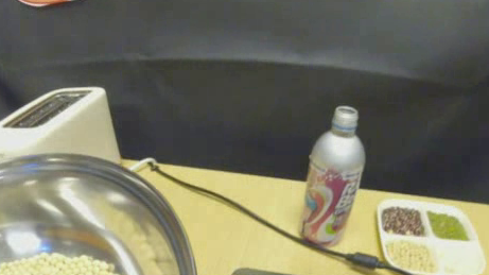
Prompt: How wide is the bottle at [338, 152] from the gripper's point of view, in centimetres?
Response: Around 6.2 cm

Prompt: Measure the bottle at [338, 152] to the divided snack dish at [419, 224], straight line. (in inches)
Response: Around 8.3 in

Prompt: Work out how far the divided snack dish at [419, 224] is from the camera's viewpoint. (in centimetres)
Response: Around 44.3 cm

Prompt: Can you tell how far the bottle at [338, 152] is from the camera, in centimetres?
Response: Around 36.1 cm

